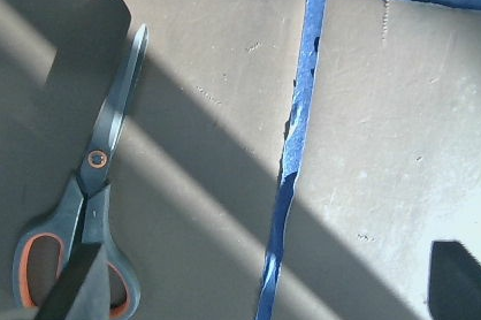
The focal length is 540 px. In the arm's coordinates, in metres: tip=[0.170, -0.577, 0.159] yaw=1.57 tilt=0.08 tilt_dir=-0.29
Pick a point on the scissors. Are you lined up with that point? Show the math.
Scissors: at (94, 191)
Going straight down, the gripper lands at: (261, 116)
Offset right in the image ≈ -0.094 m
Offset up in the image ≈ -0.040 m
Image right, in the arm's axes = (cos(yaw), sin(yaw)) = (cos(1.57), sin(1.57)) = (0.001, 1.000)
Image up, in the arm's axes = (-sin(yaw), cos(yaw)) = (-1.000, 0.001)
Move = offset right * image right + offset up * image up = -0.094 * (0.001, 1.000) + (-0.040) * (-1.000, 0.001) = (0.040, -0.094) m
Target = tip + move = (0.170, -0.577) + (0.040, -0.094) = (0.210, -0.671) m
Length of the move = sqrt(0.040^2 + (-0.094)^2) = 0.102 m
Lined up (within 0.02 m)? 0.102 >= 0.02, so no
